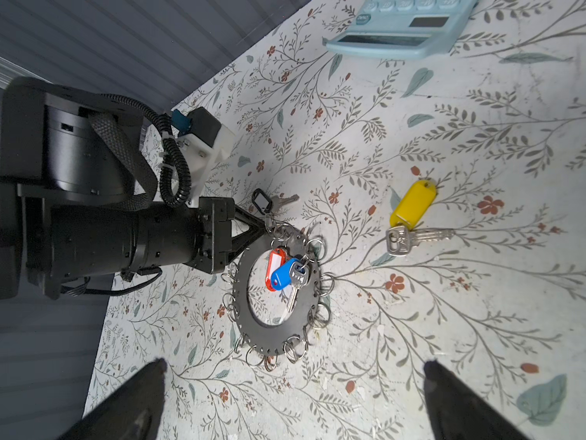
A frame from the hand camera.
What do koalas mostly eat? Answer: Koalas mostly eat eucalyptus leaves.
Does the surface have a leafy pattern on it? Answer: Yes, it does.
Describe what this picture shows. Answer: A black robot arm reaches over a surface with a floral pattern, where there are keys with coloured tags, a grey ring with metal loops, and a pale blue device with buttons.
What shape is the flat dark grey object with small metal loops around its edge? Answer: An oval ring.
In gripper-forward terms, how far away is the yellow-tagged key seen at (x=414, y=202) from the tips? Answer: 150 mm.
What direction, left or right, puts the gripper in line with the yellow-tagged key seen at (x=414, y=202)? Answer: Right.
